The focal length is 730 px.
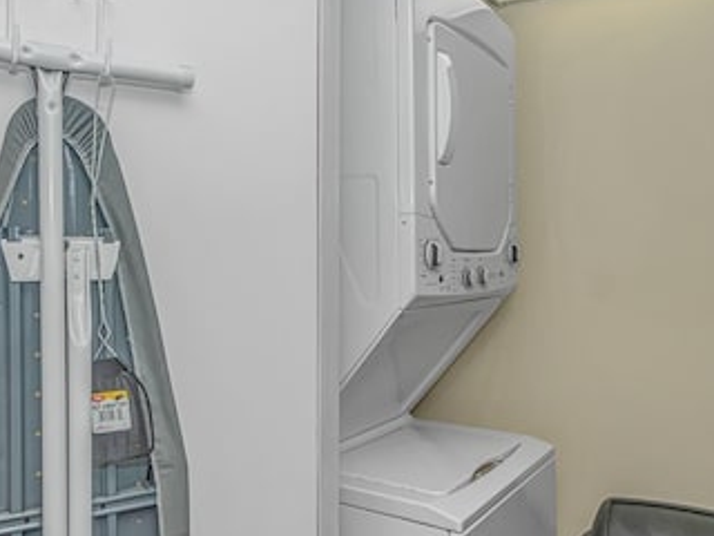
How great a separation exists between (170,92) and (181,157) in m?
0.11

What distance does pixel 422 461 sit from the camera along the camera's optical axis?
203cm

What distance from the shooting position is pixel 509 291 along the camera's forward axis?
242 centimetres

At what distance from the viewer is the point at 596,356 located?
2463 mm

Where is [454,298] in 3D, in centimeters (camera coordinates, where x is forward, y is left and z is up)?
(198, -25, -8)

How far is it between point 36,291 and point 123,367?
0.60 ft

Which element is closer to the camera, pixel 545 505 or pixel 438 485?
pixel 438 485

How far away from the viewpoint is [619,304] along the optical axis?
2.44 meters

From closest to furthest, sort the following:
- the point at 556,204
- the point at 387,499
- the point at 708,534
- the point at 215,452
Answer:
1. the point at 215,452
2. the point at 387,499
3. the point at 708,534
4. the point at 556,204

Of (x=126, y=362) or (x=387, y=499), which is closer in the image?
(x=126, y=362)

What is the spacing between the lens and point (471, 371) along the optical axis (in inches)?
105

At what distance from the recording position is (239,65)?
1285 mm

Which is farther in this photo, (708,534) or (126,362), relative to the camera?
(708,534)

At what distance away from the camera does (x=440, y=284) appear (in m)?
1.88

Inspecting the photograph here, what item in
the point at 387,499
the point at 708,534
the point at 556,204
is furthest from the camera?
the point at 556,204

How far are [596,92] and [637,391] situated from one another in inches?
37.9

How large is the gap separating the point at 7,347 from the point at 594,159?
1998 millimetres

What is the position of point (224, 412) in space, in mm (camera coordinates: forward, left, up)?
(1264, 237, -253)

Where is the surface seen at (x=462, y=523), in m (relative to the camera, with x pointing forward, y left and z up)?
(1.66, -0.23, -0.57)

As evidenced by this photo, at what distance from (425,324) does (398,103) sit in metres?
0.65

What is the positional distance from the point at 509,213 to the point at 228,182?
1.27 m

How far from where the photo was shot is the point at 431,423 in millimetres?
2619

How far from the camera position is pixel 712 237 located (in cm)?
231
